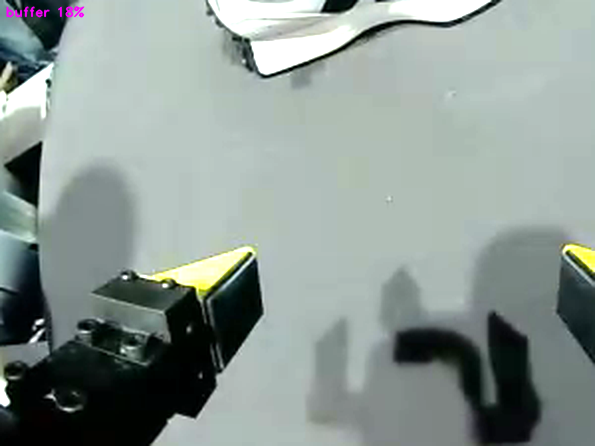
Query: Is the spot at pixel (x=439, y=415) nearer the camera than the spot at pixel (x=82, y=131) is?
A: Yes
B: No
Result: A: Yes
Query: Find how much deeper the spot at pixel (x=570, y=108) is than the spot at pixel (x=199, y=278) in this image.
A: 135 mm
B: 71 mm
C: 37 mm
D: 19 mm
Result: A: 135 mm
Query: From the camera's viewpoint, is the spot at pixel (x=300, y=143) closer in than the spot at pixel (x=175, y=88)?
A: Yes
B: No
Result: A: Yes
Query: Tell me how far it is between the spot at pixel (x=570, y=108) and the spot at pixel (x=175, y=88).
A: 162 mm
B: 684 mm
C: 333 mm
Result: C: 333 mm
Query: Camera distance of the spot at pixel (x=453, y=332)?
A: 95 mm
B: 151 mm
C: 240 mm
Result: C: 240 mm
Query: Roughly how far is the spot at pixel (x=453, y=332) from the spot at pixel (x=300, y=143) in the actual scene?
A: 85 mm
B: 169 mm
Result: B: 169 mm
